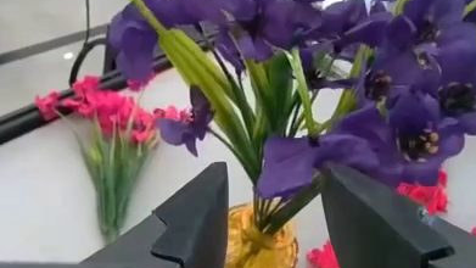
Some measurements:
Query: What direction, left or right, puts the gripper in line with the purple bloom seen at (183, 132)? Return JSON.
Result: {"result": "left"}
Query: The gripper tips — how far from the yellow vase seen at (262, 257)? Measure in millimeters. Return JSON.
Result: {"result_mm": 214}
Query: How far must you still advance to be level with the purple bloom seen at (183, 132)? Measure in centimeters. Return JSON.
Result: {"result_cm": 6.3}
